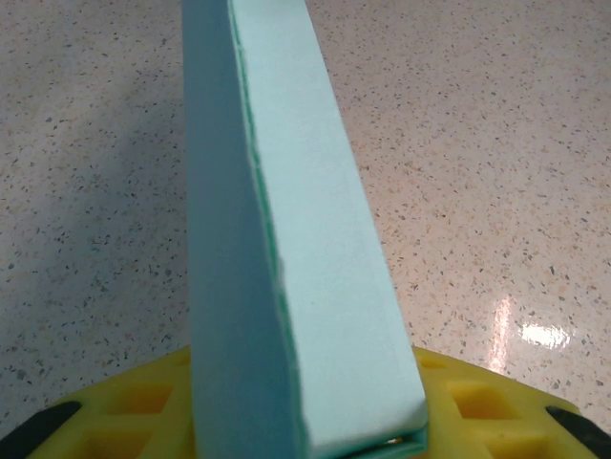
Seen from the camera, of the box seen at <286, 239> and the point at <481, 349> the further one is the point at <481, 349>.
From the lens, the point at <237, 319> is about 0.067 metres away.
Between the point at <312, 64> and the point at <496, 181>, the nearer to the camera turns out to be the point at <312, 64>.
